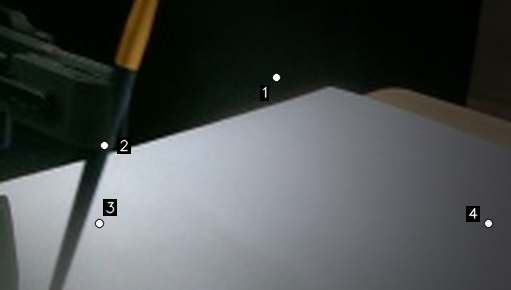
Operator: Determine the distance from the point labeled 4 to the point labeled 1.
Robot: Straight line: 109 cm.
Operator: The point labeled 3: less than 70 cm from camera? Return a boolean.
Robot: True
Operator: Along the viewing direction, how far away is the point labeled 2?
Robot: Maybe 20 cm.
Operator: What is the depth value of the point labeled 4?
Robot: It's roughly 41 cm from the lens.
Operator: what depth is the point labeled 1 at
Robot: The depth is 147 cm.
